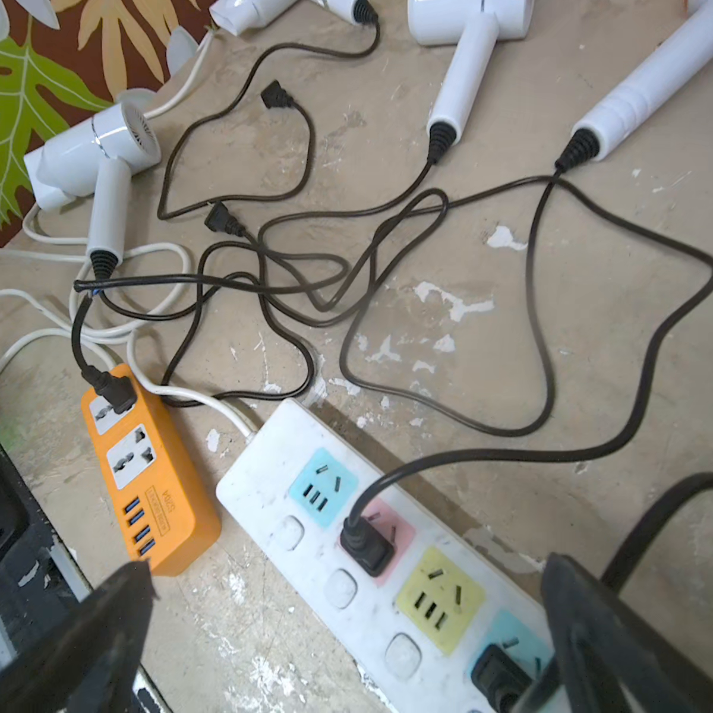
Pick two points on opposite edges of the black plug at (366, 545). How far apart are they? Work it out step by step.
Physical size ≈ 2.9 cm
Opposite edges: (344, 524), (386, 564)
Apparent size = √((386 - 344)² + (564 - 524)²) = 58 px
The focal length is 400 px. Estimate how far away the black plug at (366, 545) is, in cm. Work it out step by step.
Depth = focal length × physical size / apparent size = 400 × 2.9 / 58 = 20.0 cm
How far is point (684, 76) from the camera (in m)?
0.304
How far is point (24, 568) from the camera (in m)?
0.311
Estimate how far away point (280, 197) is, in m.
0.407
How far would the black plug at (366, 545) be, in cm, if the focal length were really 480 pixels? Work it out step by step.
Depth = focal length × physical size / apparent size = 480 × 2.9 / 58 = 24.0 cm
